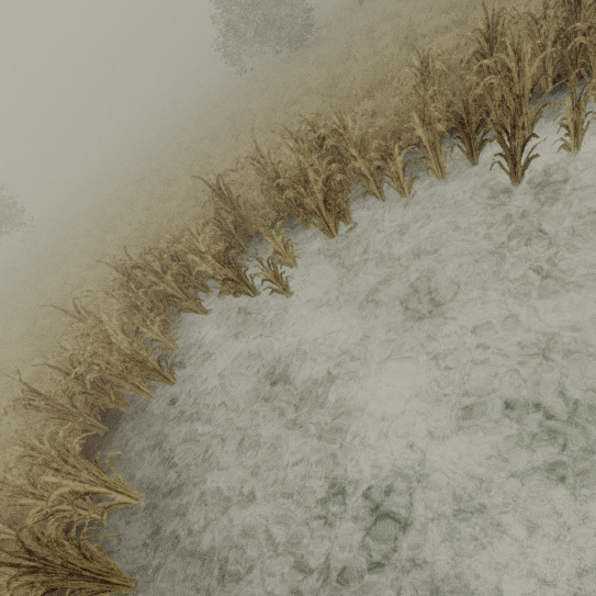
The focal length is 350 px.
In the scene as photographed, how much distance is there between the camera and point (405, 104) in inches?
318

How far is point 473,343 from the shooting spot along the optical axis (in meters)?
4.46

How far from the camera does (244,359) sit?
6.30 m

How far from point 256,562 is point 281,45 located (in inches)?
935

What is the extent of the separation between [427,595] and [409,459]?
1160 millimetres

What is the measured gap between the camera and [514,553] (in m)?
3.06

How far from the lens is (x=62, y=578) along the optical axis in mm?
3832

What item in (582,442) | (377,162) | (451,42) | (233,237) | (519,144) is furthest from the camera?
(451,42)

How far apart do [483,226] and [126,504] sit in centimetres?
680

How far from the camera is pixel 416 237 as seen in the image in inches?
241

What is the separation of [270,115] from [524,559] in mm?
14956

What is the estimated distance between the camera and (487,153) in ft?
21.4

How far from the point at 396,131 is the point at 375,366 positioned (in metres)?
5.76

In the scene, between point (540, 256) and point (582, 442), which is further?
point (540, 256)

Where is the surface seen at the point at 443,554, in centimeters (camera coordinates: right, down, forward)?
(134, 236, 327)

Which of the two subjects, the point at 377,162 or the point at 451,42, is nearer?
the point at 377,162

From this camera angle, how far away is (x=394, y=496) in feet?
12.3

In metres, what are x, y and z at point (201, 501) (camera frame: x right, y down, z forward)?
(-1.33, 2.79, 4.80)

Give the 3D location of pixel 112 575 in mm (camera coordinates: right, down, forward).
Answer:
(-2274, 3400, 4253)

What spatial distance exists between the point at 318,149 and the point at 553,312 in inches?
205

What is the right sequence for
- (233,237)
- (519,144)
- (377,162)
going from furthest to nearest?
(233,237)
(377,162)
(519,144)

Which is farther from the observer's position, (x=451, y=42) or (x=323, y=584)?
(x=451, y=42)

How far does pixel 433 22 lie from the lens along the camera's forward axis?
1068 cm
